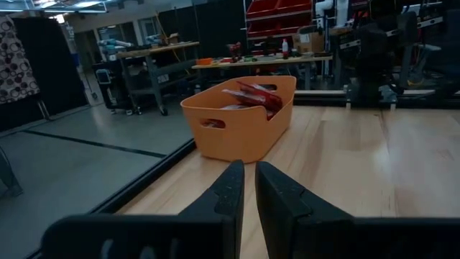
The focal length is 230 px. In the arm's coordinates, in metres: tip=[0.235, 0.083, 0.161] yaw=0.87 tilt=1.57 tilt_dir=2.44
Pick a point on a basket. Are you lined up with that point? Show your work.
Basket: at (243, 141)
Where the gripper would land if it went straight down: below the picture
Error right in the picture ≈ -0.001 m
Error up in the picture ≈ 0.310 m
Picture right, in the arm's axes = (cos(yaw), sin(yaw)) = (cos(0.87), sin(0.87)) = (0.645, 0.764)
Picture up, in the arm's axes = (-sin(yaw), cos(yaw)) = (-0.764, 0.645)
Move = error right · picture right + error up · picture up = -0.001 · (0.645, 0.764) + 0.310 · (-0.764, 0.645) = (-0.237, 0.199) m
Target = tip + move = (0.235, 0.083) + (-0.237, 0.199) = (-0.002, 0.282) m
Distance to move = √((-0.237)² + 0.199²) = 0.309 m
Lined up (within 0.02 m)? 0.309 ≥ 0.02, so no
